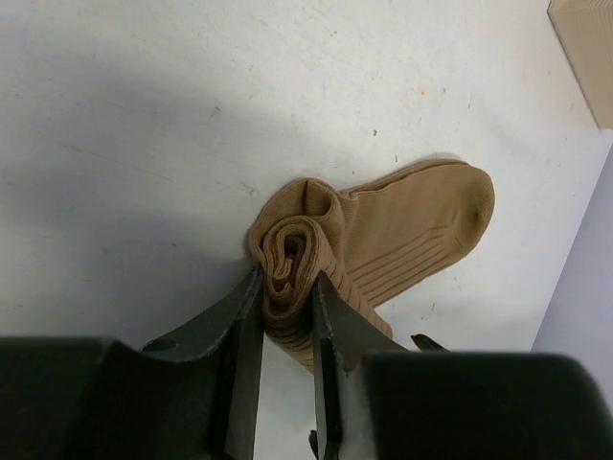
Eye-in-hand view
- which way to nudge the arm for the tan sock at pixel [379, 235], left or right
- Hmm, right.
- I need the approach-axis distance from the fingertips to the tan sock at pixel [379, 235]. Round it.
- I'd say 5 centimeters.
